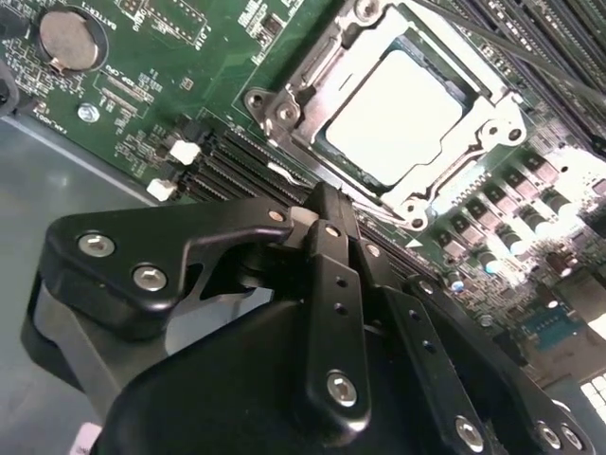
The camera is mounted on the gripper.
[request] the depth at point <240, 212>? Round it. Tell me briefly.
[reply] Somewhere near 10 centimeters.
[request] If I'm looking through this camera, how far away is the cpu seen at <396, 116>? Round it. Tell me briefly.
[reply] Roughly 15 centimeters.
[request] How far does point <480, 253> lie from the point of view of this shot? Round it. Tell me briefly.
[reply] Roughly 19 centimeters.
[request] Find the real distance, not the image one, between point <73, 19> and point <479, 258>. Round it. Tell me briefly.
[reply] roughly 21 centimeters
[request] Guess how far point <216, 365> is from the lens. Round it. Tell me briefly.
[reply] Looks like 6 centimeters.
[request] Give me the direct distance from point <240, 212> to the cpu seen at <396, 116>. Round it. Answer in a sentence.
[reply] My estimate is 8 centimeters.
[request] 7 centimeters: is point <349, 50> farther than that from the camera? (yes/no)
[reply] Yes.
